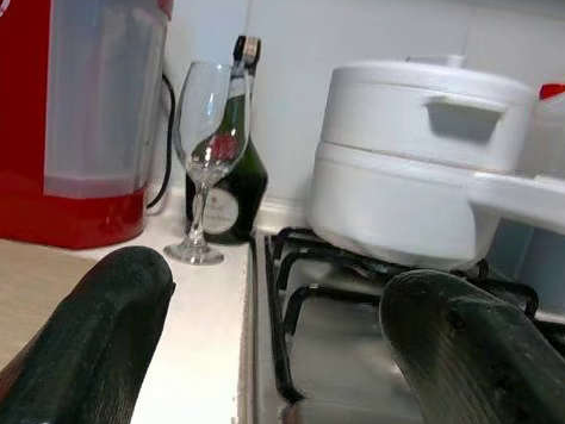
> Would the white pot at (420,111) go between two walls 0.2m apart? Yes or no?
yes
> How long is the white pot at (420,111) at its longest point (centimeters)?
Somewhere around 17.6cm.
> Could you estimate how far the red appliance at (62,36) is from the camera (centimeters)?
I'd say 43.3cm.
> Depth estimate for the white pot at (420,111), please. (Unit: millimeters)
I'd estimate 406mm.
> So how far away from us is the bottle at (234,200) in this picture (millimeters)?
It's 562mm away.
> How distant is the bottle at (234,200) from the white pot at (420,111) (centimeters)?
That's roughly 23.1cm.
